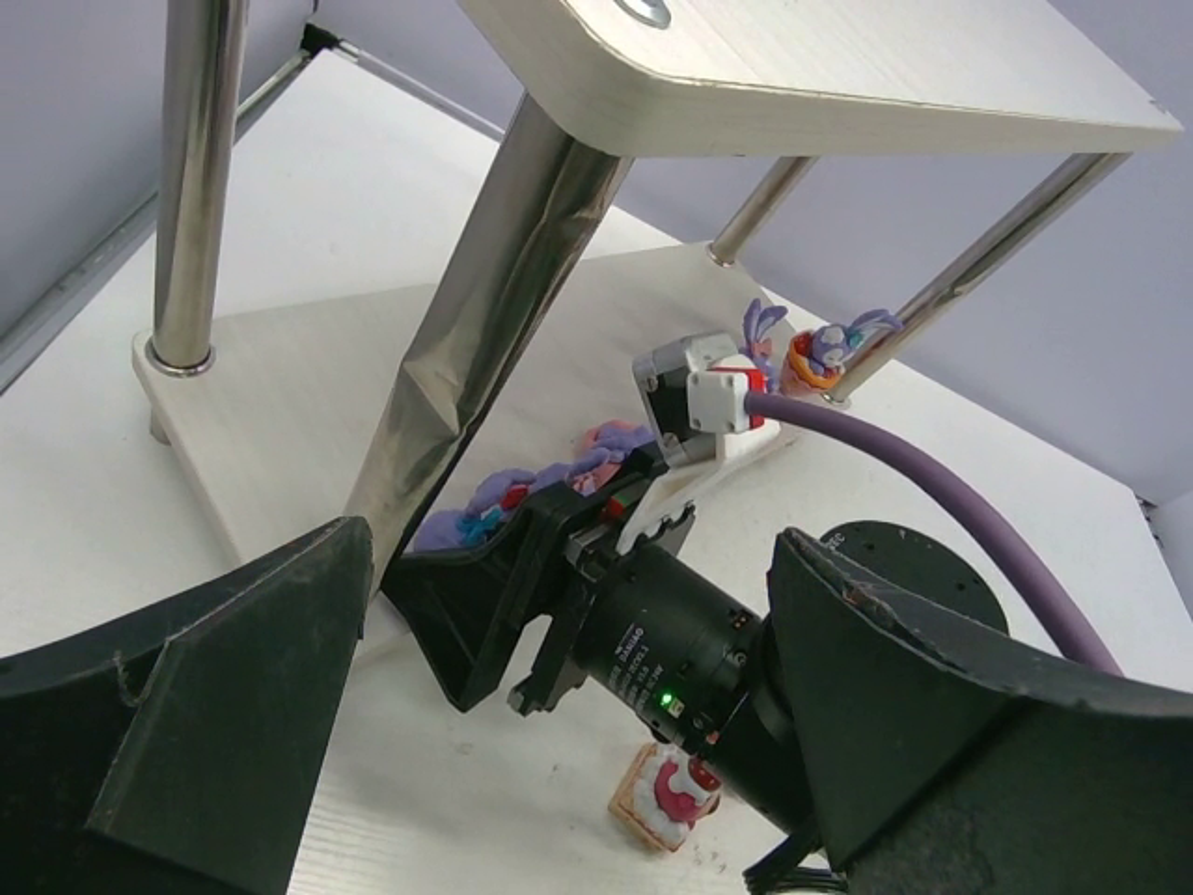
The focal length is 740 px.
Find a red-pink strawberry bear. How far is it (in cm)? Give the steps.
Position in the image: (671, 798)
Edges: (631, 765), (696, 824)
Apparent size = sqrt((696 - 631)**2 + (824 - 765)**2) = 88 px
True size ~ 4.9 cm
Distance = focal length * true size / apparent size = 740 * 4.9 / 88 = 41.2 cm
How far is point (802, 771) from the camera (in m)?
0.23
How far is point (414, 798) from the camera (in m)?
0.36
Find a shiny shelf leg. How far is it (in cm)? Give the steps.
Position in the image: (494, 317)
Edges: (422, 321), (515, 364)
Apparent size = sqrt((515 - 422)**2 + (364 - 321)**2) = 102 px
True size ~ 2.5 cm
Distance = focal length * true size / apparent size = 740 * 2.5 / 102 = 18.1 cm
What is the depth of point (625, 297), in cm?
56.4
